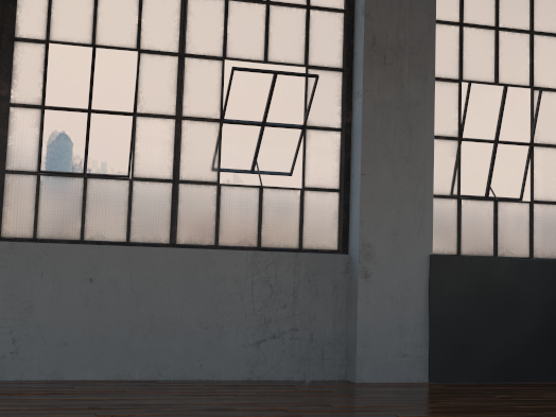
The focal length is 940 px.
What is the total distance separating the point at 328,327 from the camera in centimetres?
671

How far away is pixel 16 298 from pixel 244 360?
158cm

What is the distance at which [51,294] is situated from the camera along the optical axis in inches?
246

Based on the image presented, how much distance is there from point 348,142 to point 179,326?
1.80 meters

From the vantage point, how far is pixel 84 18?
21.3 ft

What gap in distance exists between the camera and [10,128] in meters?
6.33

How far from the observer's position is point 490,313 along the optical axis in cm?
682

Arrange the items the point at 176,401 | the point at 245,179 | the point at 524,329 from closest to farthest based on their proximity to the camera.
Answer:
the point at 176,401 → the point at 524,329 → the point at 245,179

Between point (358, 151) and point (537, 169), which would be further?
point (537, 169)

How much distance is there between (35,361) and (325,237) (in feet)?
7.07

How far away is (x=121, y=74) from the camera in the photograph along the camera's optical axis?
6.44 m

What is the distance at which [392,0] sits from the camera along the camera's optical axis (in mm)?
6798

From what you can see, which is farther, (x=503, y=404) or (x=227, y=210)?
(x=227, y=210)

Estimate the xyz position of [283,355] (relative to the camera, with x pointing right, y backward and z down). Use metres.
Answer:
(0.04, -6.62, 1.03)

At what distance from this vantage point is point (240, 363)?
6.54 meters

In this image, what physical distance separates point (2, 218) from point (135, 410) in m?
1.95

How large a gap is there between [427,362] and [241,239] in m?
1.58

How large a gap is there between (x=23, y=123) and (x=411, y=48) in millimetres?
2783

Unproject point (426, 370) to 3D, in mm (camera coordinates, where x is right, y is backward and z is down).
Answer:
(1049, -6685, 1147)

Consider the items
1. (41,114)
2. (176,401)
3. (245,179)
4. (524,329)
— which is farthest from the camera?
(245,179)

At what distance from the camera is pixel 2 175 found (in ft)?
20.6

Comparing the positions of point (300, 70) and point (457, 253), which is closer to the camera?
point (457, 253)

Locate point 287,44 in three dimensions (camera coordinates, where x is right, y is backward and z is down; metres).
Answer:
(0.07, -6.85, -1.21)
